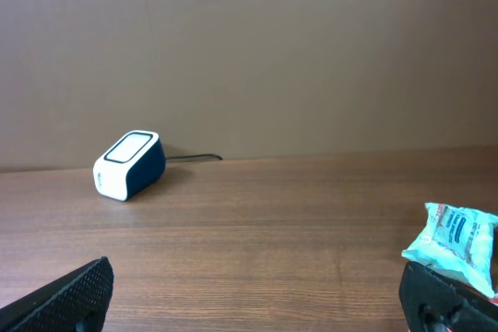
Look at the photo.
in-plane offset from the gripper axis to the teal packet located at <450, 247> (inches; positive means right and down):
(+8.0, +5.4)
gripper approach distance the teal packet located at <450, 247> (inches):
7.0
